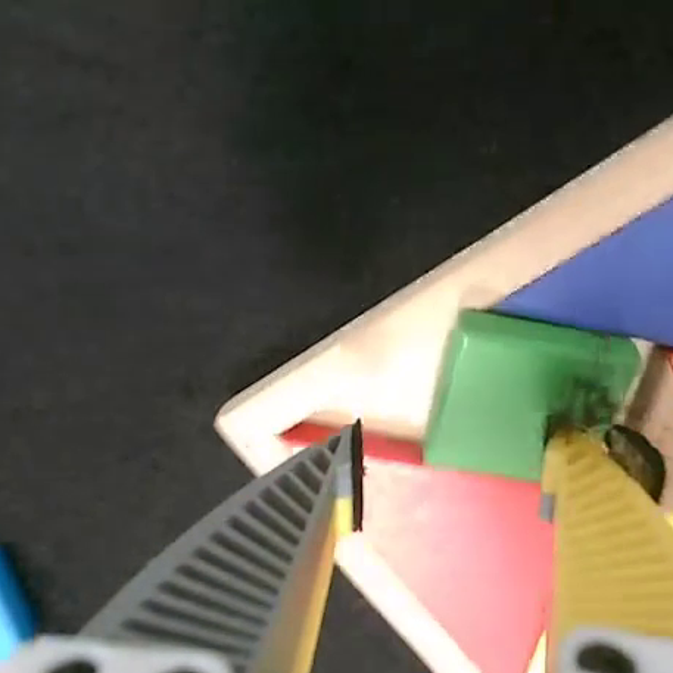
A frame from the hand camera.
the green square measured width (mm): 34
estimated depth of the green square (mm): 126
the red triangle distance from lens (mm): 149
